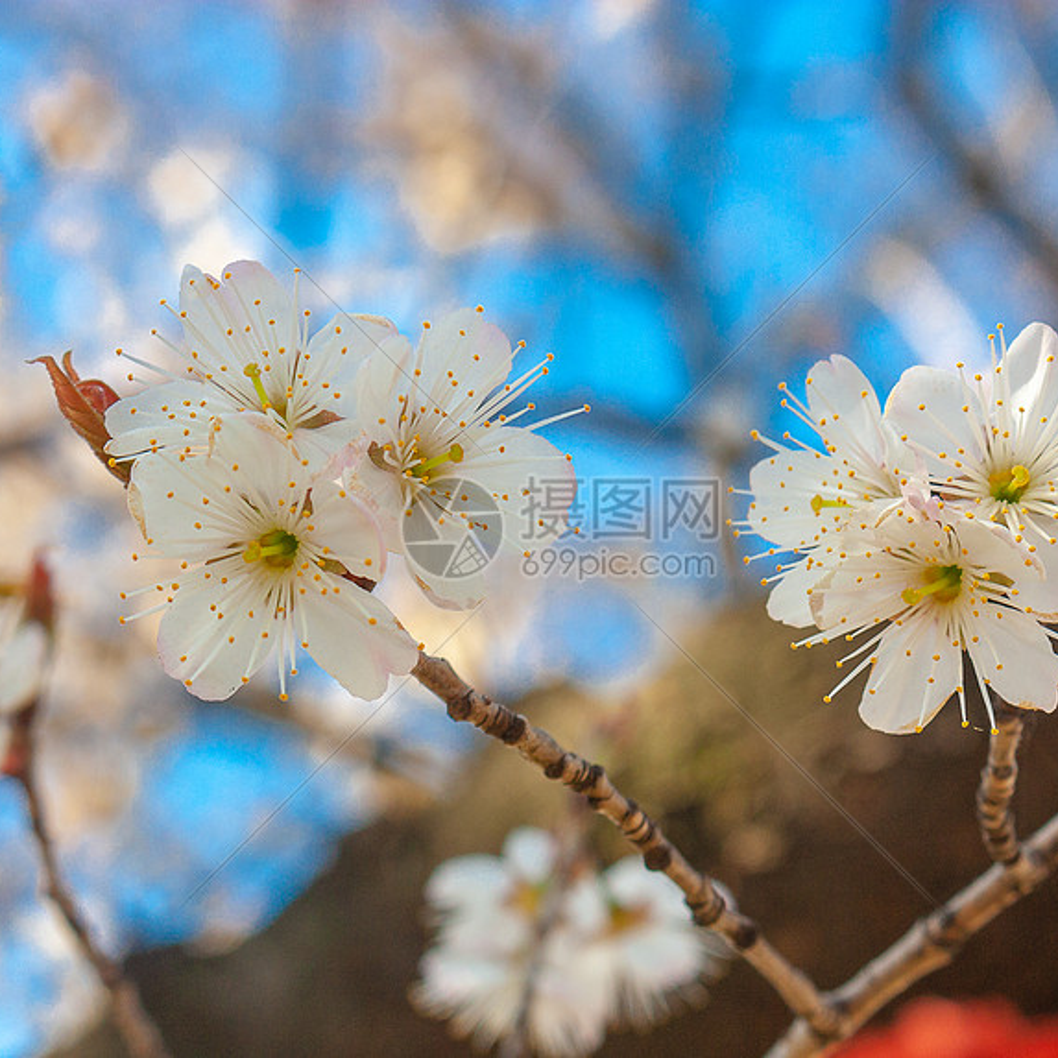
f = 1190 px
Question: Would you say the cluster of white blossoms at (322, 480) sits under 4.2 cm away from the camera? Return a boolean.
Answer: False

